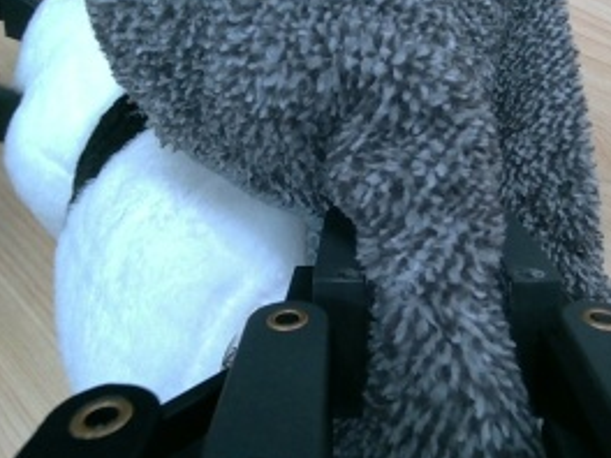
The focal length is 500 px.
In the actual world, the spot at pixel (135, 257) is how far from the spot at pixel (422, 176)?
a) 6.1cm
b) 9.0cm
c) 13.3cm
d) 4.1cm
b)
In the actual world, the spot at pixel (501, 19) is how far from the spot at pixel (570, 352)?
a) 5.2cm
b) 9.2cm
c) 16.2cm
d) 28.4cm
b)
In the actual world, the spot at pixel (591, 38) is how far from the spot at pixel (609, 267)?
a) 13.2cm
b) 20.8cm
a)
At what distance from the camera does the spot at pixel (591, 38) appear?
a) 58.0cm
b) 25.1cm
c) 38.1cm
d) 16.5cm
b)
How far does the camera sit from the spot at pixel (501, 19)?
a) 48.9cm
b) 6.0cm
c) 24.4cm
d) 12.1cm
d)
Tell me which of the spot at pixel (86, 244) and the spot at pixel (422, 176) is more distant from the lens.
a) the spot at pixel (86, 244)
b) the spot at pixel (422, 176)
a)
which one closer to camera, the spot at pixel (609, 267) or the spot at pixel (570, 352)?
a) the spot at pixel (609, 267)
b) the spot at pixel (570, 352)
b)
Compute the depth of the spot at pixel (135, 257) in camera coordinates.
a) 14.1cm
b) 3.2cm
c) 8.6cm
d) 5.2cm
a)
